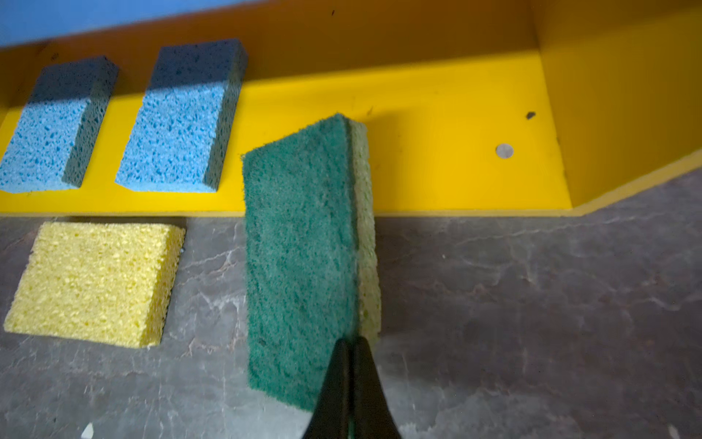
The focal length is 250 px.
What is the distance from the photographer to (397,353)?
5.56 inches

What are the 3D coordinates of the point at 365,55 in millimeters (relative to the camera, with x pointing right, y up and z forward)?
(15, 113, 189)

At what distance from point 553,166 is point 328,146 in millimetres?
133

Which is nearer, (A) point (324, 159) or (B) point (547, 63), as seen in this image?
(A) point (324, 159)

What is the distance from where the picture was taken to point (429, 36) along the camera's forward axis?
0.600 feet

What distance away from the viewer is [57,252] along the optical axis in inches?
7.37

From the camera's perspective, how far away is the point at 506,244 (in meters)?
0.15

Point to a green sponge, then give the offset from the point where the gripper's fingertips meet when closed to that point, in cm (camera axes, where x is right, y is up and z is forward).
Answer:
(300, 243), offset (-1.9, 3.7, 1.7)

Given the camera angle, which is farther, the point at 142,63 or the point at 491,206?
the point at 142,63

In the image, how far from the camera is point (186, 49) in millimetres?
204

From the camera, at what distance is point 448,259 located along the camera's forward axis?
150 millimetres

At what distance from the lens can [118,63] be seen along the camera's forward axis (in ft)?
0.79

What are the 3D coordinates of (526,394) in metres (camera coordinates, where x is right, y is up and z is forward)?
(0.093, -0.087, 0.126)

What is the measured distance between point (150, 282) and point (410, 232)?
0.579 ft

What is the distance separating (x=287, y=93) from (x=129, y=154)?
125 millimetres

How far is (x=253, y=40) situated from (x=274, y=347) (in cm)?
22.8

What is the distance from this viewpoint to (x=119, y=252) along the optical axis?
177 millimetres

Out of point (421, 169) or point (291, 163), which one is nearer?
point (291, 163)
